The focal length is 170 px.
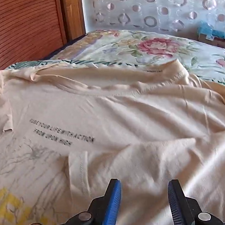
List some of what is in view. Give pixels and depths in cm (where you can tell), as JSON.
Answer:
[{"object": "shirt", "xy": [117, 115], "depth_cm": 19.4}, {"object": "slatted wooden wardrobe", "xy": [6, 20]}]

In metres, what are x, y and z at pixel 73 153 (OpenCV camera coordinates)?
(-0.039, 0.038, 0.164)

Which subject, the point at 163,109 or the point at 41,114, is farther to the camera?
the point at 41,114

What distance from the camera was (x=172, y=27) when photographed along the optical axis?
1630 millimetres

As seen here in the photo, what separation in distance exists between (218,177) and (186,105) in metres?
0.097

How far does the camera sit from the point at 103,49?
3.384 feet

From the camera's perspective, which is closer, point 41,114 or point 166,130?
point 166,130

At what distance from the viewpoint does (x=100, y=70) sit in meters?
0.259

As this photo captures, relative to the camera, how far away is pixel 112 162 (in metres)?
0.149

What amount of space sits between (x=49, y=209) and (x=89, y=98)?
0.463 feet

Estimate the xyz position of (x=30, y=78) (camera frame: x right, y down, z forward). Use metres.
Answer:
(-0.154, -0.067, 0.295)

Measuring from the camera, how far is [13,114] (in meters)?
0.233

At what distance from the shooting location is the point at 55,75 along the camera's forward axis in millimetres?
275

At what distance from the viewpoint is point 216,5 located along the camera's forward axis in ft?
4.109

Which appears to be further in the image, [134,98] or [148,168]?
[134,98]

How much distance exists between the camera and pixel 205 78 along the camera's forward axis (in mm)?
715

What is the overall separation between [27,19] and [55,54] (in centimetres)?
32.4

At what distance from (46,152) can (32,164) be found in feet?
0.066
